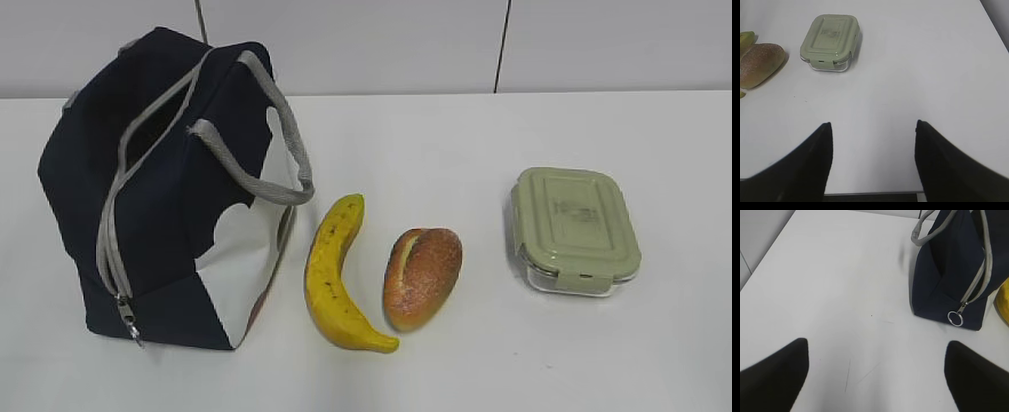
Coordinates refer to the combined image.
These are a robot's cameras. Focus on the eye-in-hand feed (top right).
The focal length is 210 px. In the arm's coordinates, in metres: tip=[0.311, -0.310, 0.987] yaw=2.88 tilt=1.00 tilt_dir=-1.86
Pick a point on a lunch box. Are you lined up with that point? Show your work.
Lunch box: pixel (829, 42)
Where the gripper would land if it went straight down: (865, 193)
Offset right in the picture ~ -0.075 m
Offset up in the picture ~ 0.269 m
Picture right, in the arm's axes = (cos(yaw), sin(yaw)) = (cos(2.88), sin(2.88)) = (-0.966, 0.259)
Picture up, in the arm's axes = (-sin(yaw), cos(yaw)) = (-0.259, -0.966)
Move = offset right * picture right + offset up * picture up = -0.075 * (-0.966, 0.259) + 0.269 * (-0.259, -0.966) = (0.003, -0.279) m
Goal = tip + move = (0.311, -0.310) + (0.003, -0.279) = (0.314, -0.589) m
Length of the move = sqrt(0.003**2 + (-0.279)**2) = 0.279 m
Lined up (within 0.02 m)? 0.279 >= 0.02, so no
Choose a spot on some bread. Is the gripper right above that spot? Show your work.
Bread: pixel (759, 63)
Where the gripper would land if it went straight down: (865, 193)
Offset right in the picture ~ -0.207 m
Offset up in the picture ~ 0.226 m
Picture right, in the arm's axes = (cos(yaw), sin(yaw)) = (cos(2.88), sin(2.88)) = (-0.966, 0.259)
Picture up, in the arm's axes = (-sin(yaw), cos(yaw)) = (-0.259, -0.966)
Move = offset right * picture right + offset up * picture up = -0.207 * (-0.966, 0.259) + 0.226 * (-0.259, -0.966) = (0.141, -0.272) m
Goal = tip + move = (0.311, -0.310) + (0.141, -0.272) = (0.452, -0.582) m
Length of the move = sqrt(0.141**2 + (-0.272)**2) = 0.306 m
Lined up (within 0.02 m)? 0.306 >= 0.02, so no
